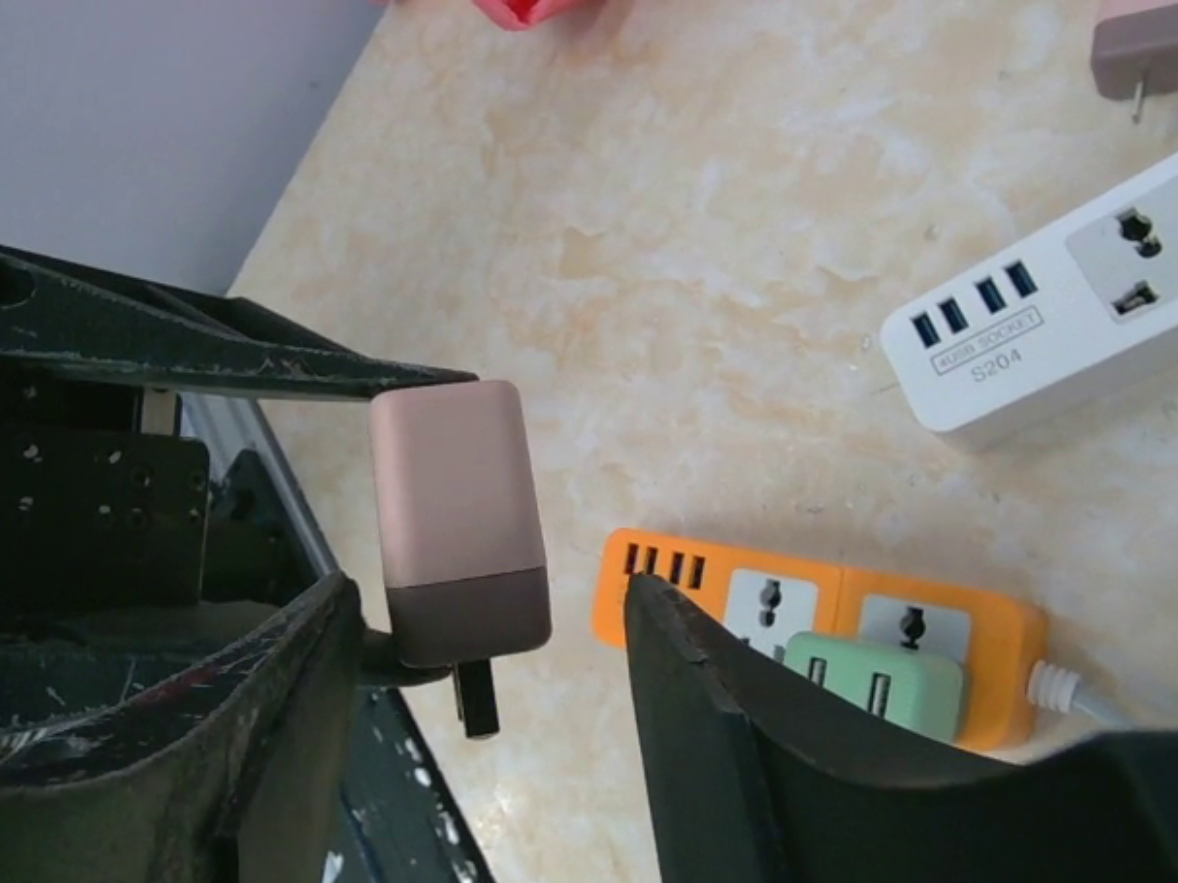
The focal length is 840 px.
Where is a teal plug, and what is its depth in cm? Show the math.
Pixel: (899, 684)
Edge pixels: (786, 651), (960, 704)
Span in pixels = sqrt((960 - 786)**2 + (704 - 651)**2) = 182 px
Actual span ~ 4.9 cm
Depth = focal length * actual span / span in pixels = 840 * 4.9 / 182 = 22.6 cm
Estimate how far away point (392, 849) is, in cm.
44.3
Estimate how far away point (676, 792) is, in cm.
9.9
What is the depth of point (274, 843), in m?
0.085
